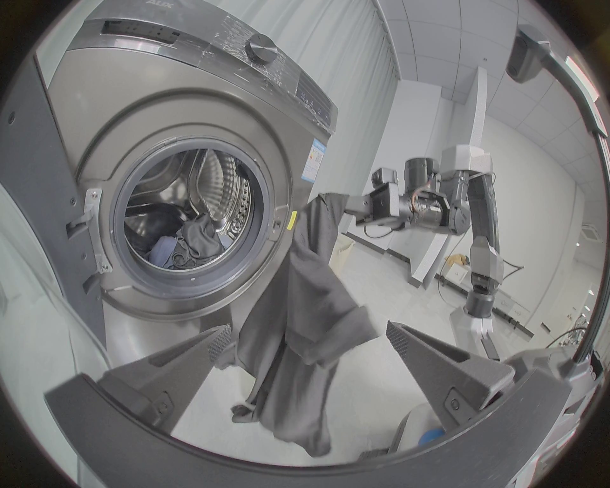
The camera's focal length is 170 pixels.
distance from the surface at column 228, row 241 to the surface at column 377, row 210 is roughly 20.8 inches
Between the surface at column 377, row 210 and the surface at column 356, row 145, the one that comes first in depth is the surface at column 377, row 210.
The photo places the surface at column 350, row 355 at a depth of 25.1 inches.
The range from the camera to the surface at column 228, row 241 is 23.0 inches.
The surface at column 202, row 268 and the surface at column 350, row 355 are 27.2 inches apart.
